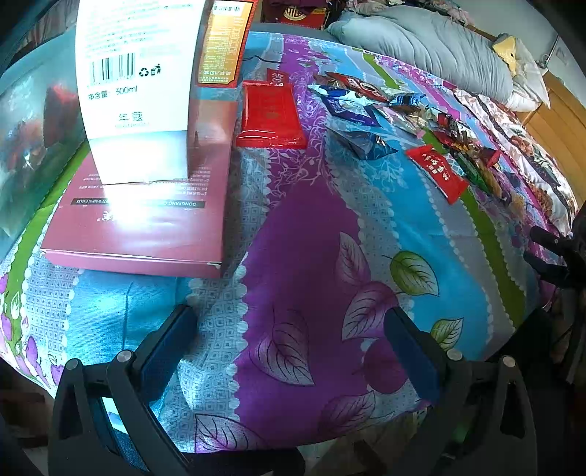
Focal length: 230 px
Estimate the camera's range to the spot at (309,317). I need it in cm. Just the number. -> 11.5
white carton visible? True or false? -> True
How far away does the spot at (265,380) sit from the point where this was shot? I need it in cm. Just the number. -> 9.3
